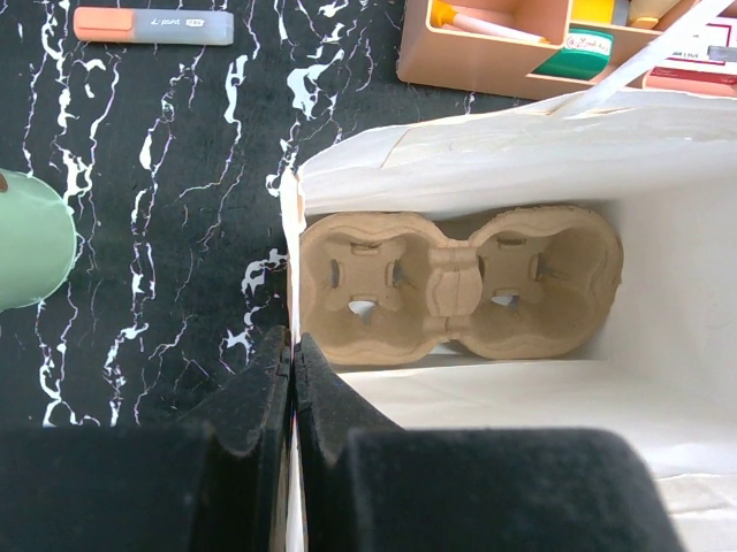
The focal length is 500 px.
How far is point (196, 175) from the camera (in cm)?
38.4
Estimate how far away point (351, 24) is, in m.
0.377
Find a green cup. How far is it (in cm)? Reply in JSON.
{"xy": [1, 242], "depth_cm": 29.4}
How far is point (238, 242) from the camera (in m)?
0.386
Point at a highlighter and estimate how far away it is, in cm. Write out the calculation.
Pixel: (103, 23)
Opposite edges: (74, 23), (232, 28)
Size in the image = √((232 - 74)² + (28 - 23)²) = 158 px
Real size ≈ 11.7 cm
Distance from the camera = focal length · real size / size in the image = 500 · 11.7 / 158 = 37.0 cm
